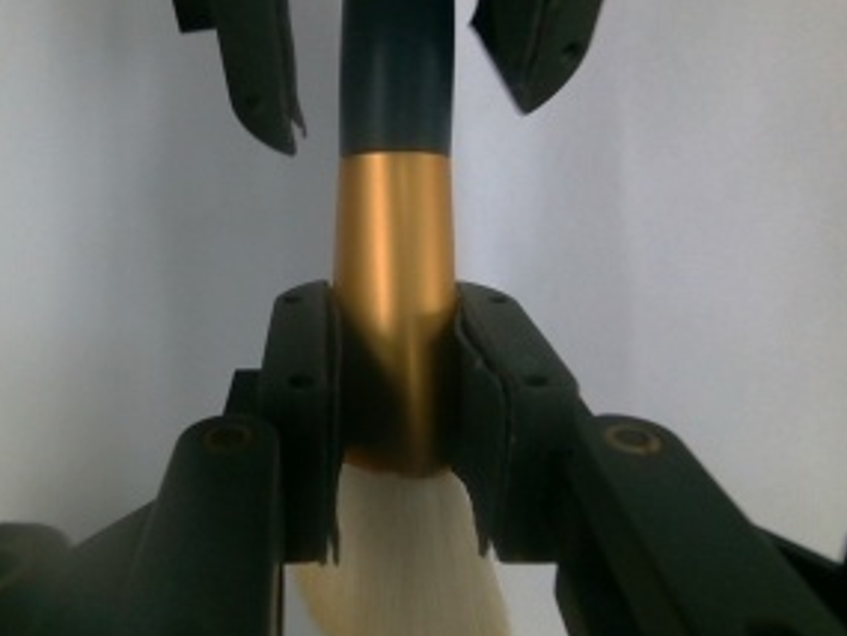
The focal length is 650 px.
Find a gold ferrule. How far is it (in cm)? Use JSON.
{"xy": [396, 233], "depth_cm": 8.1}
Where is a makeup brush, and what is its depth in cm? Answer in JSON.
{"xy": [405, 598], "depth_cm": 7.8}
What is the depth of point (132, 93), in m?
0.18
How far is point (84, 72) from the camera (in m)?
0.18
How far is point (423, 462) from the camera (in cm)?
8.0
